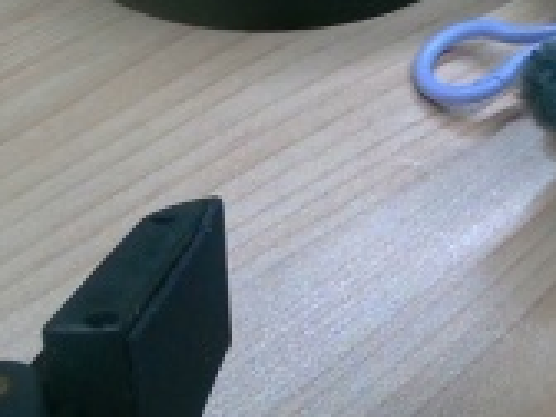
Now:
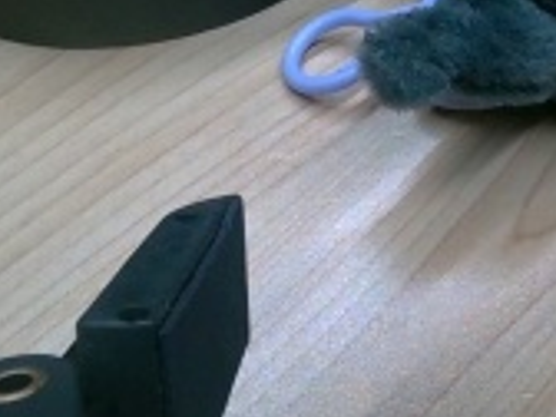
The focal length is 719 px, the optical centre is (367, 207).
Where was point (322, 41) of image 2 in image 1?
[453, 49]
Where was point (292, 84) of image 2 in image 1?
[424, 90]
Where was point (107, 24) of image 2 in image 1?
[243, 8]
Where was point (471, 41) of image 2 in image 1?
out of view
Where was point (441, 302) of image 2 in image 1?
out of view
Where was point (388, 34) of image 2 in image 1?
out of view
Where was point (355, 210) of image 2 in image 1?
[483, 225]
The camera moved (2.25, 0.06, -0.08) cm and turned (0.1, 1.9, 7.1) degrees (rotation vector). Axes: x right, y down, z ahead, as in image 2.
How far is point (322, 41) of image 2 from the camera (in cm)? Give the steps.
Match in image 1: (453, 49)
Lens distortion: small
Corrected for the turn = (453, 49) rotated by (-0.1, -1.9, -7.1) degrees = (409, 43)
Disparity in x = 409 − 322 = 87 px
Pixels from centre = 409 − 367 = 42 px
Depth = (focal length × move right − pixels from centre × move ahead) ÷ disparity = (719 × 2.25 − 42 × (-0.08)) ÷ 87 = (1617.75 − (-3.36)) ÷ 87 = 1621.11 ÷ 87 = 18.6 cm
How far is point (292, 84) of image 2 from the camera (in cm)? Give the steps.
Match in image 1: (424, 90)
Lens distortion: small
Corrected for the turn = (424, 90) rotated by (-0.1, -1.9, -7.1) degrees = (385, 87)
Disparity in x = 385 − 292 = 93 px
Pixels from centre = 385 − 367 = 18 px
Depth = (focal length × move right − pixels from centre × move ahead) ÷ disparity = (719 × 2.25 − 18 × (-0.08)) ÷ 93 = (1617.75 − (-1.44)) ÷ 93 = 1619.19 ÷ 93 = 17.4 cm
